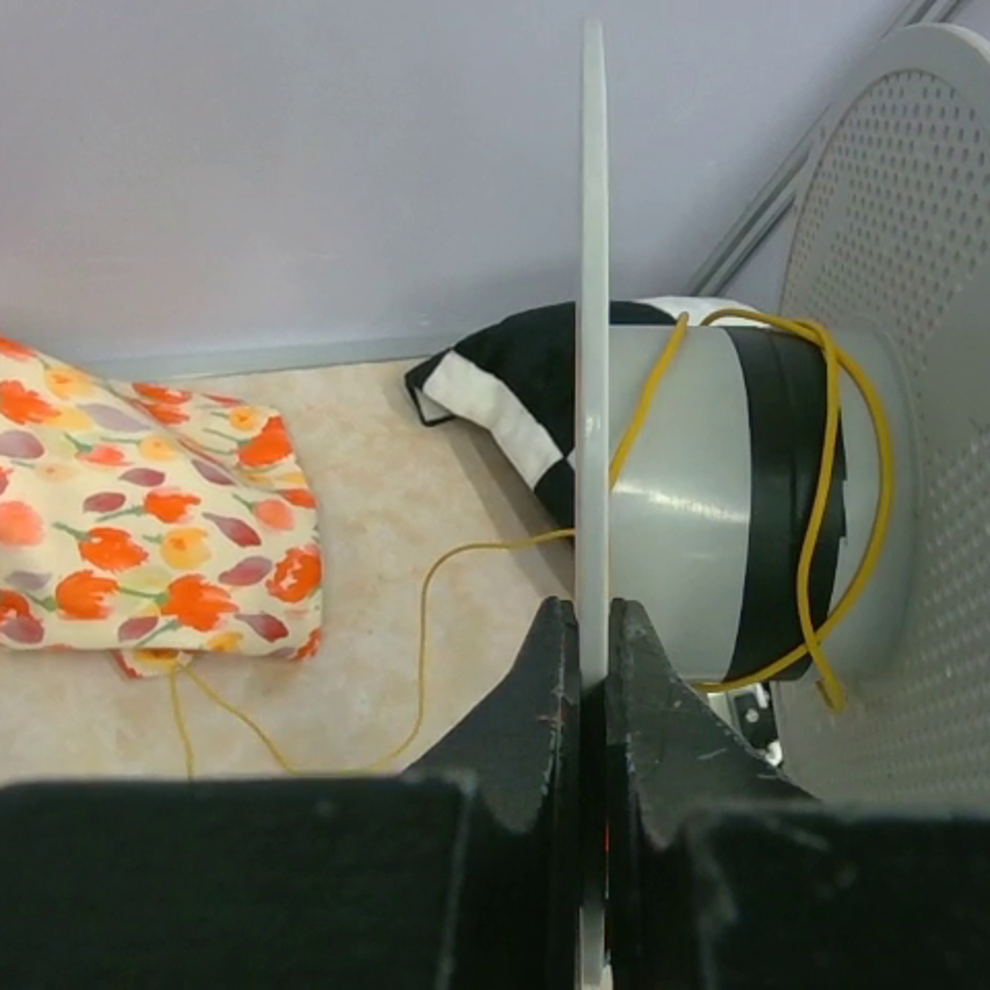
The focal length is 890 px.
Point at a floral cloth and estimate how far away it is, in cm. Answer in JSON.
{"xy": [40, 506], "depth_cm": 51.5}
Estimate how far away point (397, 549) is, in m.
0.71
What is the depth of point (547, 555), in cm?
78.6
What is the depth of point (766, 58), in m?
0.78
